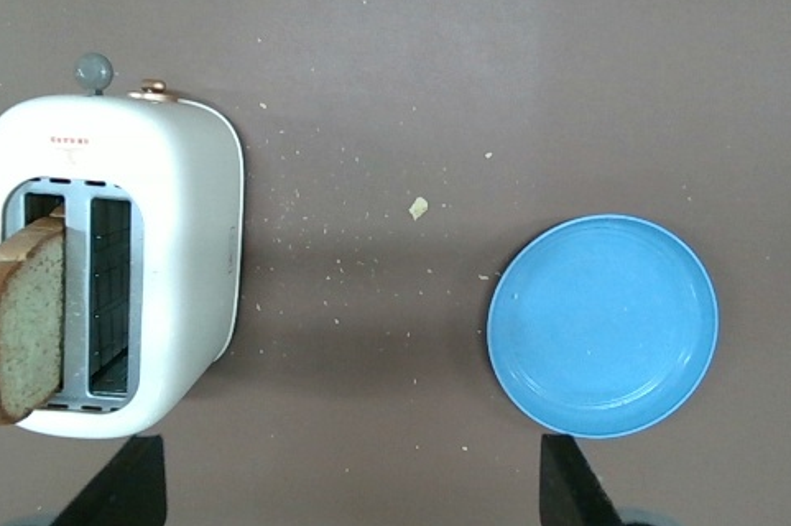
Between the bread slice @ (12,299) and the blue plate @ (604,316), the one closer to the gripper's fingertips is the bread slice.
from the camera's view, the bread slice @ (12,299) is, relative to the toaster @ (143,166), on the left.
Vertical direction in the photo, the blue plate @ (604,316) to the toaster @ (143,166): up.
